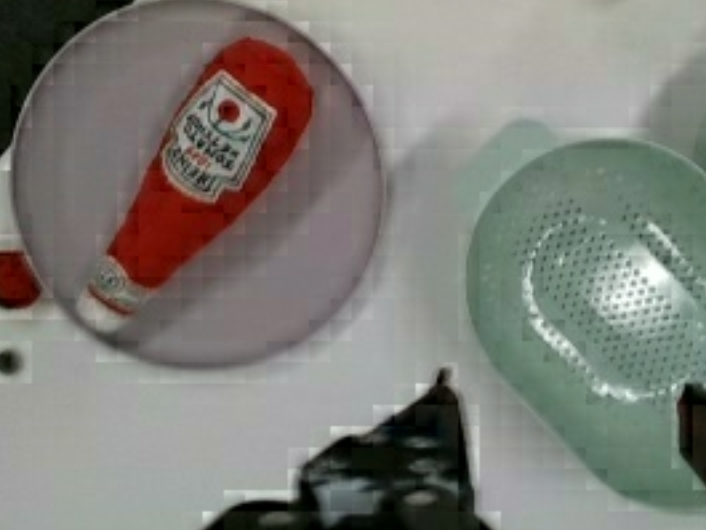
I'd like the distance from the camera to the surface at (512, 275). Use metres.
Roughly 0.541 meters.
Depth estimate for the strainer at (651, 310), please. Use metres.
It's 0.541 meters away.
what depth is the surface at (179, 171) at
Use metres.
The depth is 0.527 meters.
